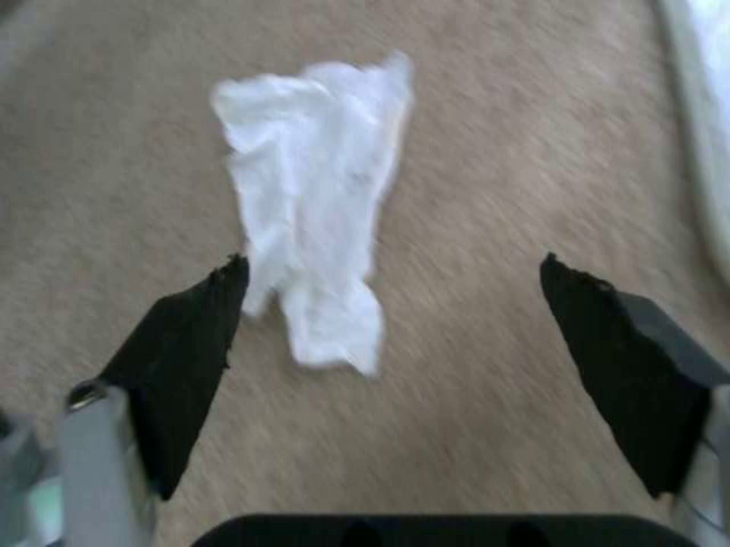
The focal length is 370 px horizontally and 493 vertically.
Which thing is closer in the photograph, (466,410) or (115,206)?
(466,410)

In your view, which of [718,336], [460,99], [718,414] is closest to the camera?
[718,414]

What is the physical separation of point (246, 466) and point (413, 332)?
86 millimetres

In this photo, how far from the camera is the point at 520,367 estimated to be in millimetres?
152

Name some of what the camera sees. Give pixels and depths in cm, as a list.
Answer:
- tissue (319, 198): 17.9 cm

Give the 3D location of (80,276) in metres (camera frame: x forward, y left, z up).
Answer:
(0.207, 0.161, -0.001)

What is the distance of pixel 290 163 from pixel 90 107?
0.529 feet

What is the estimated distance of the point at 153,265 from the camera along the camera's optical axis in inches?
7.83

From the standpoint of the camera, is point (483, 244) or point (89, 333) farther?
point (89, 333)

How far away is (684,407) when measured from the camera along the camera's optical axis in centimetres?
7.0

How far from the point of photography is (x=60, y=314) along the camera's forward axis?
202mm

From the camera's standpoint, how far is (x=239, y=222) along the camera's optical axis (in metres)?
0.195

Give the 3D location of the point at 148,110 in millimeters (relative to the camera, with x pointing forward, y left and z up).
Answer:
(232, 137, 78)

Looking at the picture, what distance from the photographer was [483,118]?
0.185 meters

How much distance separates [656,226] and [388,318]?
118mm

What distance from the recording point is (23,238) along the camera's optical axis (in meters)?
0.223

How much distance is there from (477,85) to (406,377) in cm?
11.9

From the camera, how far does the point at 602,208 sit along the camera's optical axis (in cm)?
16.3
